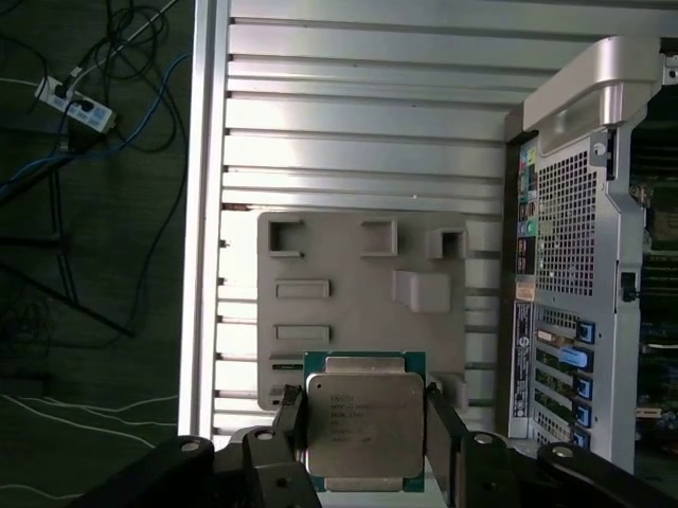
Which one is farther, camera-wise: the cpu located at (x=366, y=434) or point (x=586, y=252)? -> Point (x=586, y=252)
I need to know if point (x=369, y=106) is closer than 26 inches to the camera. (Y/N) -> Y
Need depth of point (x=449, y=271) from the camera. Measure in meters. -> 0.44 meters
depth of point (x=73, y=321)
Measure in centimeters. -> 128 centimeters
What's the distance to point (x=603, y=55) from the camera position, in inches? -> 11 inches
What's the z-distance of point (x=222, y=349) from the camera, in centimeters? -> 45 centimeters
